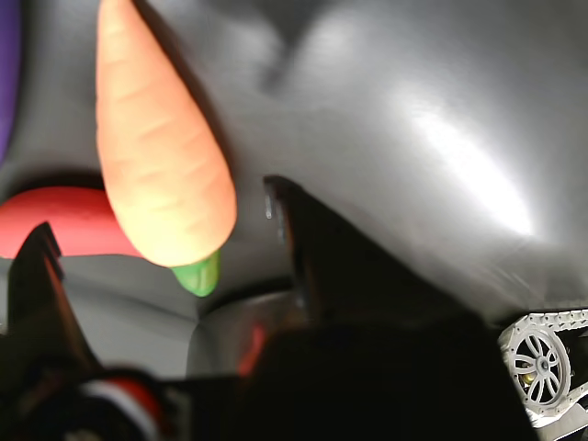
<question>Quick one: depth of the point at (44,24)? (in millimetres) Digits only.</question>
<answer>114</answer>
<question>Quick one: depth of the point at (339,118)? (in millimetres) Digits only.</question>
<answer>156</answer>
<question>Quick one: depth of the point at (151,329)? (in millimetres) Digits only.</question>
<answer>315</answer>
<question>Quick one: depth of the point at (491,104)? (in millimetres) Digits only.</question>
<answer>146</answer>
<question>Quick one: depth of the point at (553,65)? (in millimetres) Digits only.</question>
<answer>125</answer>
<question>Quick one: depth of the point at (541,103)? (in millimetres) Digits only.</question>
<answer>142</answer>
